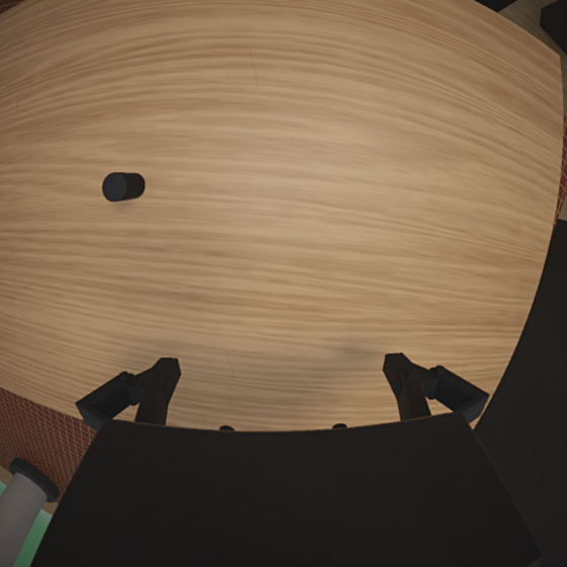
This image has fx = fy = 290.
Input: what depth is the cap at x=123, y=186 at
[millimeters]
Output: Maybe 124 millimeters.
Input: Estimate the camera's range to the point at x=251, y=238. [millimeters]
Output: It's about 158 millimeters away.
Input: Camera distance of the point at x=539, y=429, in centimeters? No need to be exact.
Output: Roughly 26 centimeters.
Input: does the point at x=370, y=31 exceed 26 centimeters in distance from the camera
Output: Nope
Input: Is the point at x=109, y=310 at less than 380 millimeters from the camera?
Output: Yep
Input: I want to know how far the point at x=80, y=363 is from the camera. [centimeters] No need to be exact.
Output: About 19 centimeters.
